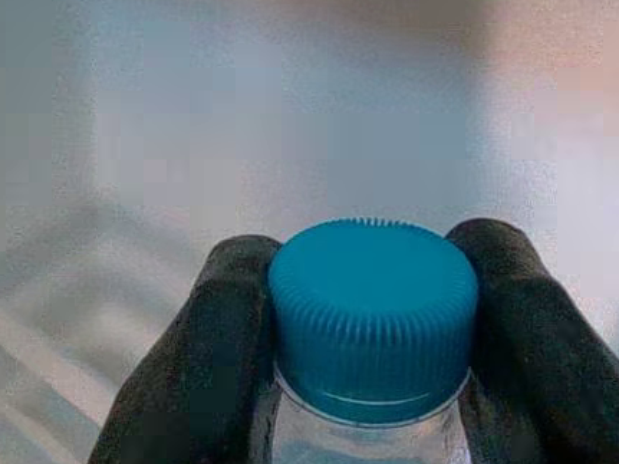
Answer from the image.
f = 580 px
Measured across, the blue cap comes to 2.5 cm.
